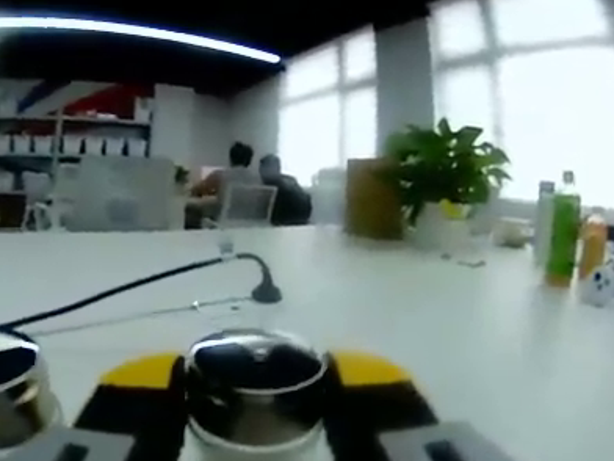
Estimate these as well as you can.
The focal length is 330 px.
| range to the seasoning bottle seen at <252, 427> | 8.8 cm |
| point <323, 235> depth from viewpoint | 105.1 cm |
| point <39, 308> distance from lens | 27.0 cm |
| farther object (point <234, 99> | point <393, 162>) | point <234, 99> |
